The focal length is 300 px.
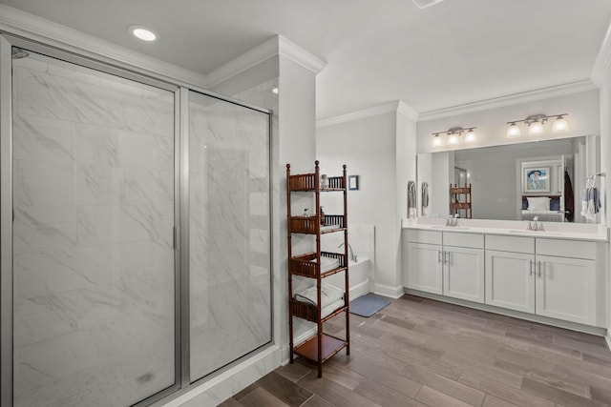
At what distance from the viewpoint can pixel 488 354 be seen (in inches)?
96.4

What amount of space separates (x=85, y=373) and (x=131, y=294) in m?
0.42

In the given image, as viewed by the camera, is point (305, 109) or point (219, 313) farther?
point (305, 109)

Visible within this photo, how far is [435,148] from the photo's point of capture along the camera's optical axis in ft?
13.6

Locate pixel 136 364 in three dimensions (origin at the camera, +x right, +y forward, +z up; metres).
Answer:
(-0.95, 1.70, -0.91)

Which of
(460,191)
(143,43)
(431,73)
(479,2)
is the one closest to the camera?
(479,2)

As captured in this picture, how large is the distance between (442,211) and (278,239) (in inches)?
106

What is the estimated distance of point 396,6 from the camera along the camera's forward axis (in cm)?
192

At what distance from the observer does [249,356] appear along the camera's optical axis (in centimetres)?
218

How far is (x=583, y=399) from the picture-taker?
190cm

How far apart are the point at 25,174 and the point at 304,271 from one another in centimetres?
168

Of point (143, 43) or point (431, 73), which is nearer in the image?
point (143, 43)

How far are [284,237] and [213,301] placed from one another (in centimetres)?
69

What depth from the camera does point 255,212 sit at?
2324 millimetres

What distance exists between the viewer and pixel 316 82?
3.12 metres

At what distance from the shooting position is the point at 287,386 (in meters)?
2.05

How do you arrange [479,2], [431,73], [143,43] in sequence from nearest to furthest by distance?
[479,2], [143,43], [431,73]

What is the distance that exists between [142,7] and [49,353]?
202 cm

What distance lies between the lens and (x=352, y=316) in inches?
127

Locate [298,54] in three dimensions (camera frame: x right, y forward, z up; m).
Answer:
(-0.06, 2.43, 1.21)

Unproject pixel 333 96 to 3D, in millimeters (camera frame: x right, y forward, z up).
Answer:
(330, 3521, 1255)

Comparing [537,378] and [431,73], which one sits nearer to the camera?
[537,378]

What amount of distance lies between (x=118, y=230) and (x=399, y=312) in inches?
114
